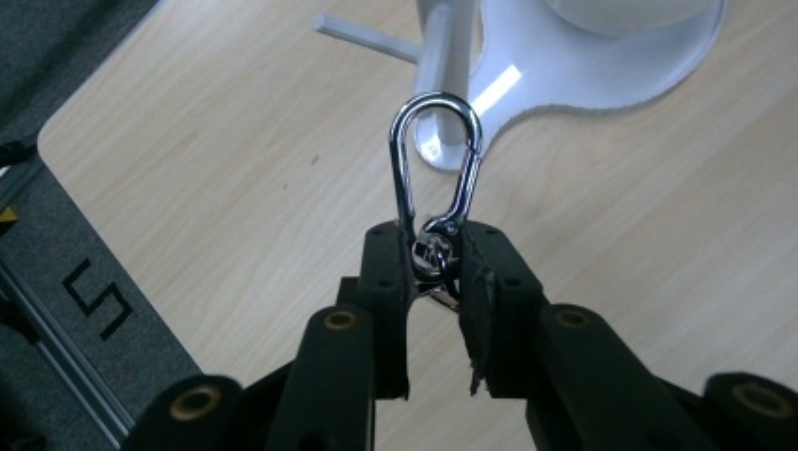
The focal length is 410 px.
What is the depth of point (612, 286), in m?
0.298
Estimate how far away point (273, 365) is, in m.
0.336
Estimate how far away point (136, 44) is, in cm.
37.1
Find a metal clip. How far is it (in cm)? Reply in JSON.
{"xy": [435, 247], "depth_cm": 11.6}
